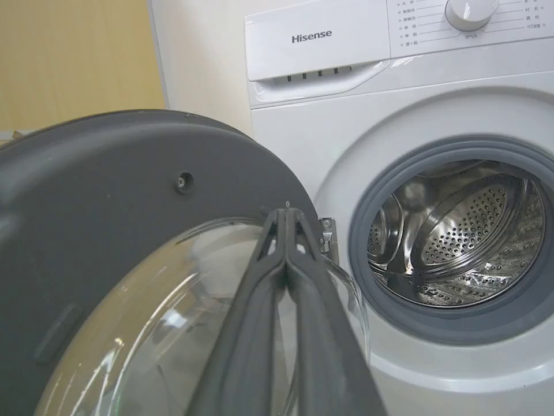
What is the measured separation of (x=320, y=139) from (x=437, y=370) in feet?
1.454

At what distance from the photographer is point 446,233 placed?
0.729 metres

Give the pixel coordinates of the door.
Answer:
(99, 174)

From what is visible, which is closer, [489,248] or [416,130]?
[416,130]

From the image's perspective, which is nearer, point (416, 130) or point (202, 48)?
point (416, 130)

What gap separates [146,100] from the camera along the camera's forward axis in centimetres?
97.4

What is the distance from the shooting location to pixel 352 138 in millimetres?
388

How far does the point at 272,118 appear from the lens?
0.413m

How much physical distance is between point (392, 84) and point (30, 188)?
0.379 m

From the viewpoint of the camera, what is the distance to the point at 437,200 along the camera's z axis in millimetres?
729

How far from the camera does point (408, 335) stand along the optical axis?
0.474 m

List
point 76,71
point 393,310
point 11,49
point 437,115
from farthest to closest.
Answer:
point 76,71, point 11,49, point 393,310, point 437,115

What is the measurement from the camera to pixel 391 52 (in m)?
0.351

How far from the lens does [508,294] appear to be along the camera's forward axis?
1.430 ft

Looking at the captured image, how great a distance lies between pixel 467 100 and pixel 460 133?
0.042m

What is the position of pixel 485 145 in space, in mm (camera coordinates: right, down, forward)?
(276, -82, 352)

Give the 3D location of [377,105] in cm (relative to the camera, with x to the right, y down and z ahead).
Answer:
(13.4, -13.7, 36.7)

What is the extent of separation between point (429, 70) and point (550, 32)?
0.144 m
